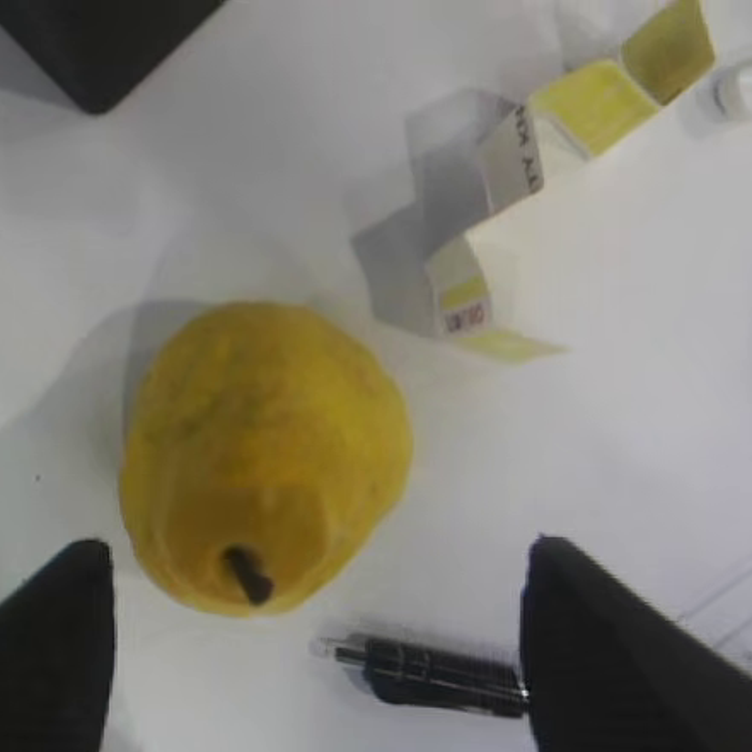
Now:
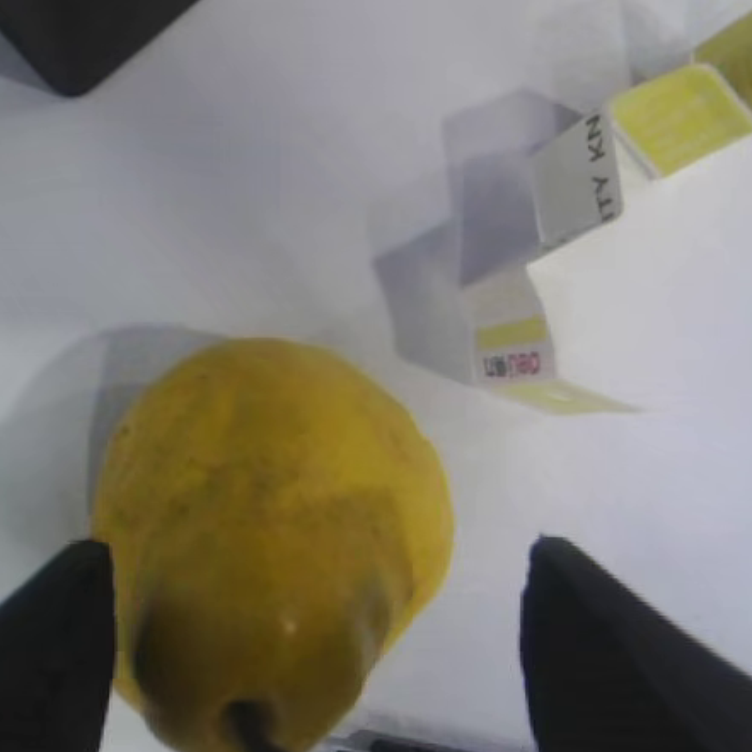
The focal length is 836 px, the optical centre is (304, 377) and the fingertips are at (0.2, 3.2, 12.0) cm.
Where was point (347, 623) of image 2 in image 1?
[317, 503]
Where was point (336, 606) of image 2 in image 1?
[307, 487]
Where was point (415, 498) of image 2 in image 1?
[376, 418]
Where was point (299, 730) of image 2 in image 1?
[279, 572]
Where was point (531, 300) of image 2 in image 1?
[472, 262]
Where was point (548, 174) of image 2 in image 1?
[492, 159]
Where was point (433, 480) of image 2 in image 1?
[393, 405]
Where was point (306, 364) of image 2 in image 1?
[286, 317]
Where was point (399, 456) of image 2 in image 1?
[363, 387]
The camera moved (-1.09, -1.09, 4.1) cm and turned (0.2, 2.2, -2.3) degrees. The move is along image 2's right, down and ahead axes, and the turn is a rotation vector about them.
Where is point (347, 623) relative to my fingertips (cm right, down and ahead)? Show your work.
Match in image 1: (317, 503)
Lens distortion: small
Corrected for the turn = (317, 503) rotated by (-0.2, -2.2, 2.3) degrees = (280, 506)
Shift in y = 506 - 623 = -117 px
Pixels from centre = 506 - 377 = 129 px
Depth = (focal length * move down - pixels from centre * move ahead) / shift = (836 * (-1.09) - 129 * 4.1) / (-117) = (-911.24 - 528.9) / (-117) = -1440.14 / (-117) = 12.3 cm
Right of the camera = (x - centre x) * depth / focal length = (347 - 304) * 12.3 / 836 = 0.6 cm
Down from the camera = (y - centre y) * depth / focal length = (623 - 377) * 12.3 / 836 = 3.6 cm
Offset = (right, down, depth) - fingertips = (0.6, 3.6, 12.3) - (0.2, 3.2, 12.0) = (0.4, 0.4, 0.3) cm
Would closing now pinch that exact spot? yes
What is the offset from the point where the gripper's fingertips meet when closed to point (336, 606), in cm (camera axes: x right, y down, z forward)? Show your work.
Match in image 1: (307, 487)
Lens distortion: small
Corrected for the turn = (307, 487) rotated by (-0.2, -2.2, 2.3) degrees = (270, 489)
Shift in y = 489 - 606 = -117 px
Pixels from centre = 489 - 377 = 112 px
Depth = (focal length * move down - pixels from centre * move ahead) / shift = (836 * (-1.09) - 112 * 4.1) / (-117) = (-911.24 - 459.2) / (-117) = -1370.44 / (-117) = 11.7 cm
Right of the camera = (x - centre x) * depth / focal length = (336 - 304) * 11.7 / 836 = 0.4 cm
Down from the camera = (y - centre y) * depth / focal length = (606 - 377) * 11.7 / 836 = 3.2 cm
Offset = (right, down, depth) - fingertips = (0.4, 3.2, 11.7) - (0.2, 3.2, 12.0) = (0.2, 0.0, -0.3) cm
Would closing now pinch that exact spot? yes
